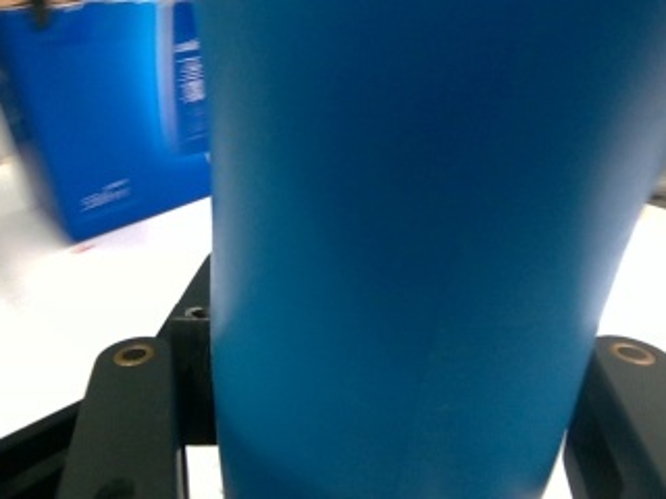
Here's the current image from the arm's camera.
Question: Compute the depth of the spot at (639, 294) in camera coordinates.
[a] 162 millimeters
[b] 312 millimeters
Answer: [b]

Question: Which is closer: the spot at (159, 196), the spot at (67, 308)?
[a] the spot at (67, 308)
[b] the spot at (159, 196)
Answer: [a]

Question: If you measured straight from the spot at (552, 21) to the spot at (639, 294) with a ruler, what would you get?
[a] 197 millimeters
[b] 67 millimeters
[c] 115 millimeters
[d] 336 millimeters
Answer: [d]

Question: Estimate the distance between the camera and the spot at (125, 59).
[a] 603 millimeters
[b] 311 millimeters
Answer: [b]

